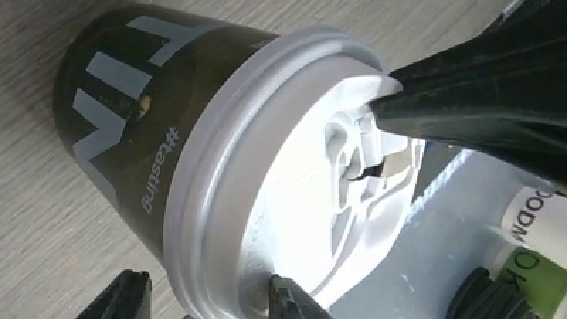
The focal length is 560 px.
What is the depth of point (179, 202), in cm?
13.0
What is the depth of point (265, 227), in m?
0.14
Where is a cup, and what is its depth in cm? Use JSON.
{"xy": [228, 138], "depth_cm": 12.4}
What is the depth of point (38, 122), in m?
0.20
